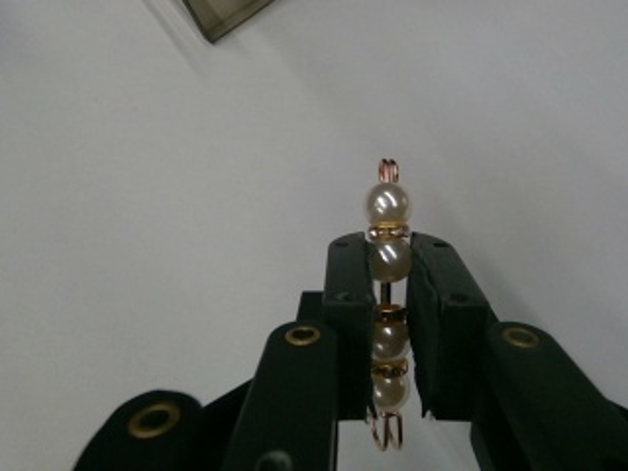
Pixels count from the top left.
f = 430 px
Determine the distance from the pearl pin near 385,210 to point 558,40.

15.6cm.

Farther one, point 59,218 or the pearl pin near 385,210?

Point 59,218.

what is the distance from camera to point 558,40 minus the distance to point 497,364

12.0cm.

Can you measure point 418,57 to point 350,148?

5.4cm.

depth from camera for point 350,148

18.0cm.

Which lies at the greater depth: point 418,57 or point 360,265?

Point 418,57.

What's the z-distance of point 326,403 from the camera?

5.4cm.

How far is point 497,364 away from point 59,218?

19.3cm.

